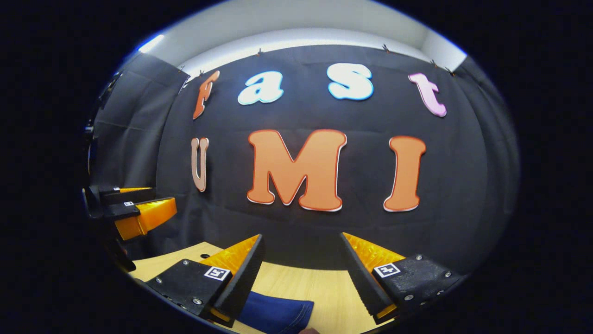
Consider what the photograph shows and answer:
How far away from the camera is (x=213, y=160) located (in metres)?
0.608

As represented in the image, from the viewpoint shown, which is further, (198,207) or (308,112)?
(198,207)

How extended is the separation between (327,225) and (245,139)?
19.60 inches

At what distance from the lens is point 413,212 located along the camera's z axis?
1.445 feet

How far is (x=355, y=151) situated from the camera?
484mm

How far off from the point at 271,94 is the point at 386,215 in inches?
28.88

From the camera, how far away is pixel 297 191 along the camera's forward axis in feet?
1.693

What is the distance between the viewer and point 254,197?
551 mm

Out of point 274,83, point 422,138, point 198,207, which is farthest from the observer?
point 198,207

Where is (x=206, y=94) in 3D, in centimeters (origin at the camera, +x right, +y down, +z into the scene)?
(-54.7, -52.1, 65.8)

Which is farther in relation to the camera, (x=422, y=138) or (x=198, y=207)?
(x=198, y=207)

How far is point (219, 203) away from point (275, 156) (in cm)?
37.4

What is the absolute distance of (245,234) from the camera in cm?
58.6

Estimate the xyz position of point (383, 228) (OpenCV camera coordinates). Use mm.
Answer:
(334, 257, 468)

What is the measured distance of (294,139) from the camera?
1.740 ft

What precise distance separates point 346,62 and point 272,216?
0.851 meters

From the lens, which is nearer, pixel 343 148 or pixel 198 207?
pixel 343 148

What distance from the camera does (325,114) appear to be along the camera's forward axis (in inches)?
20.16

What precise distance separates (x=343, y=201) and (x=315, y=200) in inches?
3.92

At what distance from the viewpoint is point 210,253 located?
58.5 cm

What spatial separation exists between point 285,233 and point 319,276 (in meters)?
0.293

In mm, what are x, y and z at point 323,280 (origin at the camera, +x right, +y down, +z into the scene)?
(108, 531, 459)

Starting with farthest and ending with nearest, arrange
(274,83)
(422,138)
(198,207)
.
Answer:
(198,207) → (274,83) → (422,138)
